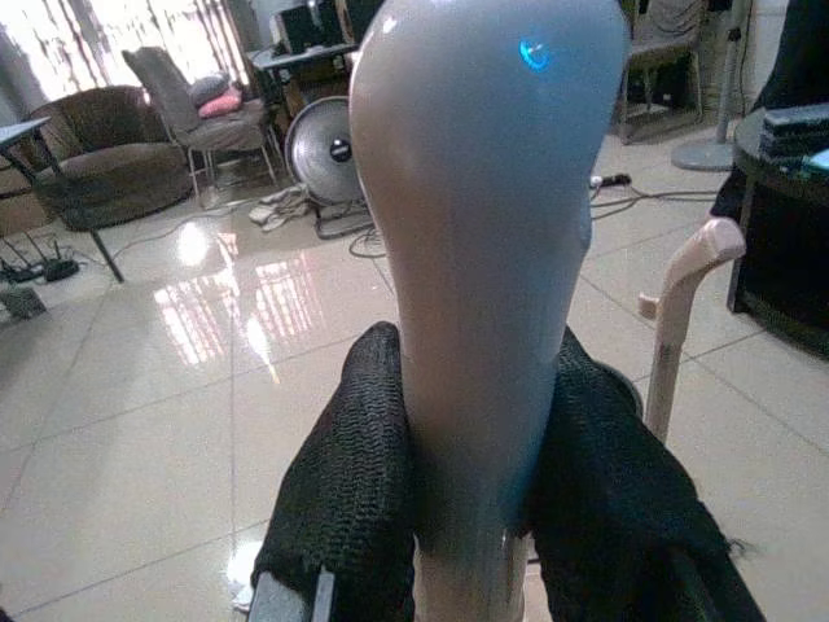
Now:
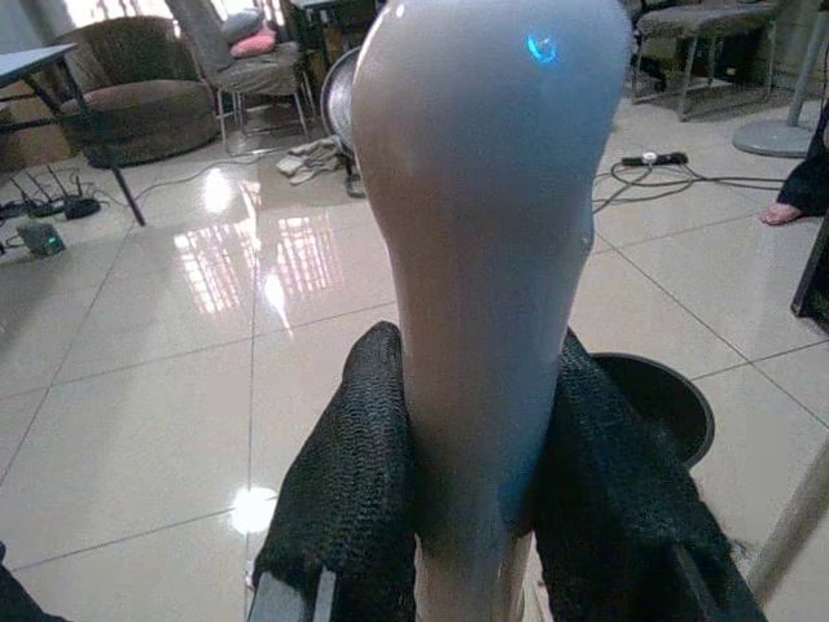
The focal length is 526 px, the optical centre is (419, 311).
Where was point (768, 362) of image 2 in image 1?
[709, 356]
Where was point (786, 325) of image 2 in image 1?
[724, 322]
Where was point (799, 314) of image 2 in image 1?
[734, 310]
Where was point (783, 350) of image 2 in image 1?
[721, 345]
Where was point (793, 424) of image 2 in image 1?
[732, 410]
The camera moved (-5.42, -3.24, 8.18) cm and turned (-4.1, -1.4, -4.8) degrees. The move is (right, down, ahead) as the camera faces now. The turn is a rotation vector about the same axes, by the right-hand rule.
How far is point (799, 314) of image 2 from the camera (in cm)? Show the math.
In image 1: (734, 310)
Lens distortion: small
With the camera's turn undone = (734, 310) rotated by (4.1, 1.4, 4.8) degrees = (753, 299)
Shift in x = 753 − 799 = -46 px
Pixels from centre = 753 − 419 = 334 px
Depth = (focal length × move right − pixels from centre × move ahead) ÷ shift = (526 × (-5.42) − 334 × 8.18) ÷ (-46) = (-2850.92 − 2732.12) ÷ (-46) = -5583.04 ÷ (-46) = 121.4 cm
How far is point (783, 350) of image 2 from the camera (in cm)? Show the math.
In image 1: (721, 345)
Lens distortion: small
With the camera's turn undone = (721, 345) rotated by (4.1, 1.4, 4.8) degrees = (735, 334)
Shift in x = 735 − 783 = -48 px
Pixels from centre = 735 − 419 = 316 px
Depth = (focal length × move right − pixels from centre × move ahead) ÷ shift = (526 × (-5.42) − 316 × 8.18) ÷ (-48) = (-2850.92 − 2584.88) ÷ (-48) = -5435.8 ÷ (-48) = 113.2 cm
